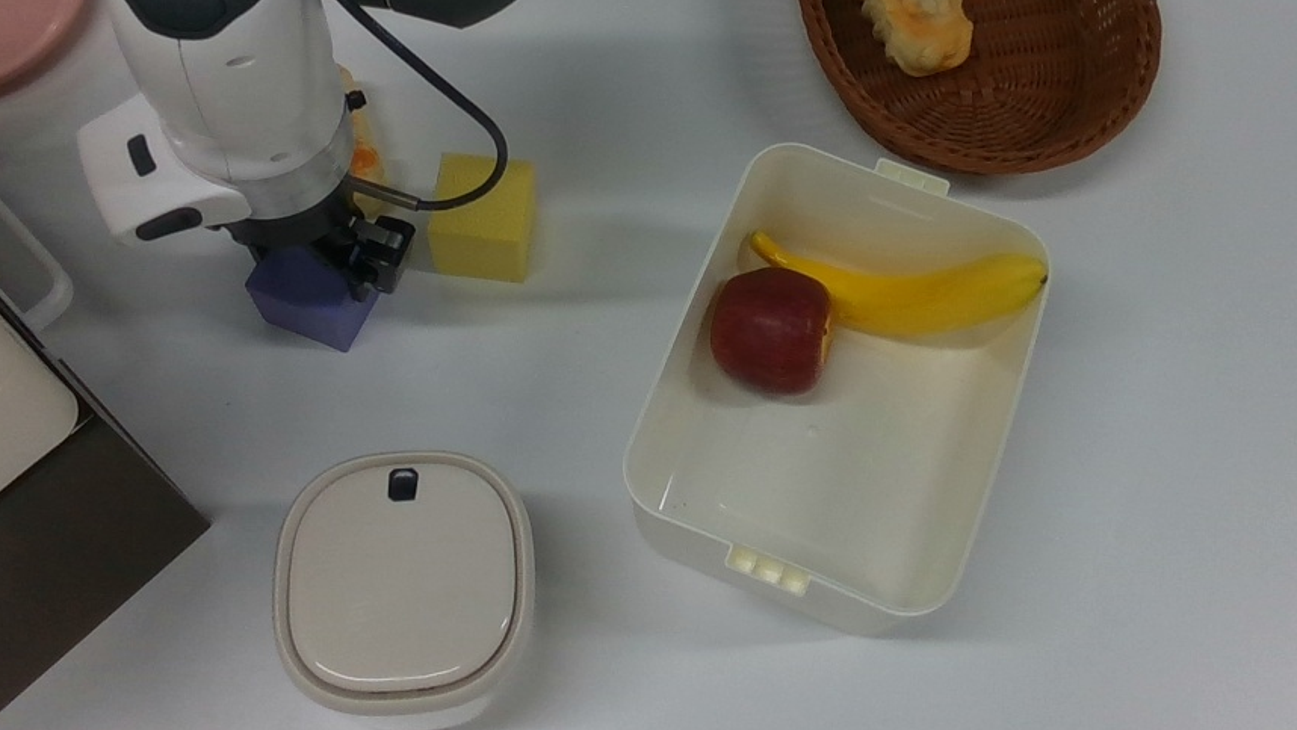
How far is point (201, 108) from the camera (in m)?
0.570
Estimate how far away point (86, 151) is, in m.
0.659
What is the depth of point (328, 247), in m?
0.775
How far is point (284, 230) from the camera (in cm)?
70.8
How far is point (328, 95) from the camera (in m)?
0.634
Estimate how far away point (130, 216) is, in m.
0.647
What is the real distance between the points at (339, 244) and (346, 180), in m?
0.053
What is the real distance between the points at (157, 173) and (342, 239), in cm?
13.0
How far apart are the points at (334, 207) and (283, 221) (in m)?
0.032
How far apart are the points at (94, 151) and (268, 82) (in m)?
0.145
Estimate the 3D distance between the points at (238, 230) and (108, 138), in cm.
8.9
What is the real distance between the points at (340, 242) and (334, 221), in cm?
3.2
